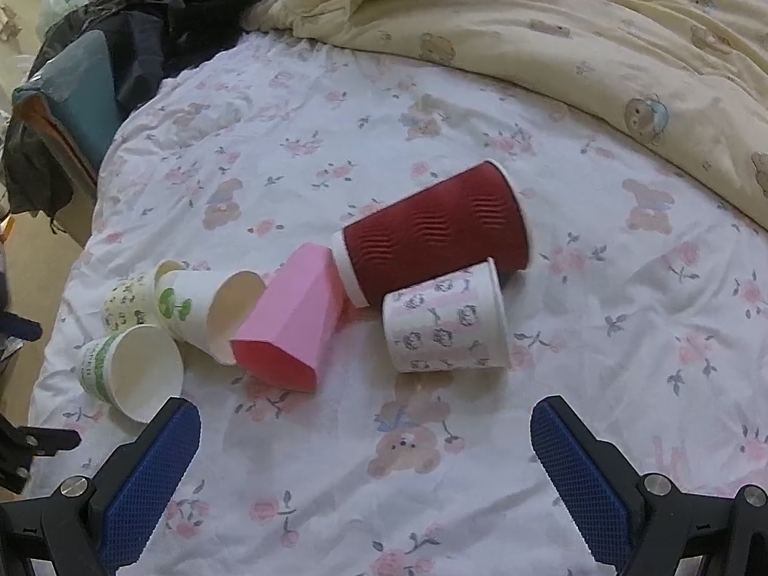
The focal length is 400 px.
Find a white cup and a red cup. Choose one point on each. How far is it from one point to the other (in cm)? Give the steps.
White cup: at (131, 369), depth ~ 25.8 cm
Red cup: at (463, 221), depth ~ 25.1 cm
Difference in the image plane ~ 25.6 cm
Depth difference = 25.8 - 25.1 = 0.7 cm
Total distance = sqrt(difference in the image plane**2 + depth difference**2) = sqrt(25.6**2 + 0.7**2) = 25.6 cm
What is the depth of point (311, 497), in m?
0.23
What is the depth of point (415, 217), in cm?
26.2
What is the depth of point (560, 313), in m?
0.26
